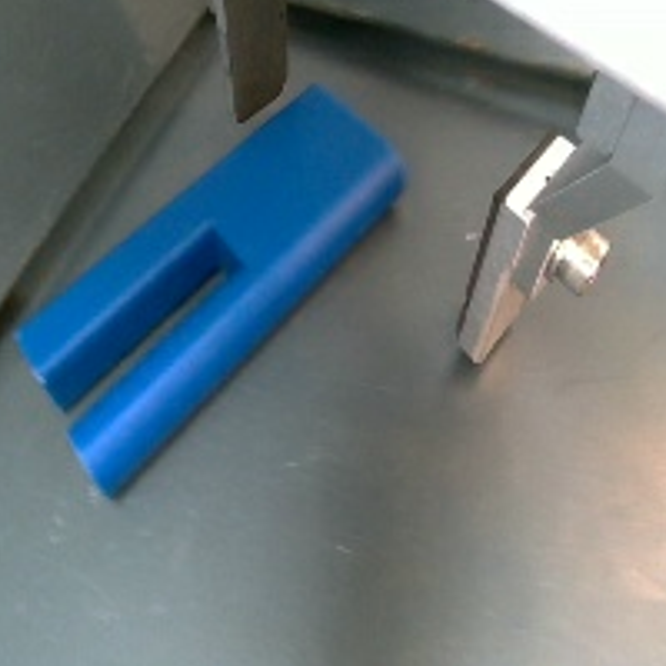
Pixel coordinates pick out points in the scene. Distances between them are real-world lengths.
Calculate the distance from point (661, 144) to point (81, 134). approximately 0.148 m
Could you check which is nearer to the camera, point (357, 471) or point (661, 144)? point (661, 144)
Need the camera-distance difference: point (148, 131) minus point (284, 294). approximately 0.042 m
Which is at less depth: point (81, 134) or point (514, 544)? point (514, 544)
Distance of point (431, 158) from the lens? approximately 0.167 m
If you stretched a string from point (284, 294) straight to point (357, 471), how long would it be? approximately 0.037 m
